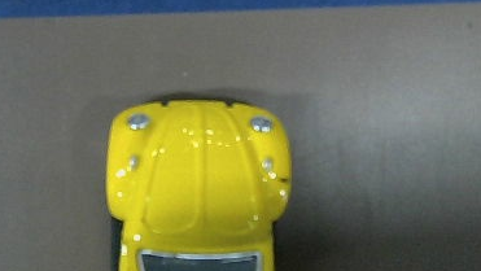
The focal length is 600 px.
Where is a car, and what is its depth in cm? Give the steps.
Pixel: (199, 235)
Edges: (117, 270), (274, 270)
Size in the image = 274 - 117 = 157 px
True size ≈ 3.9 cm
Depth = focal length × true size / size in the image = 600 × 3.9 / 157 = 14.9 cm
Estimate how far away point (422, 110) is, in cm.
17.3
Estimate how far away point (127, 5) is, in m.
0.17
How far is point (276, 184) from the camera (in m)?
0.15
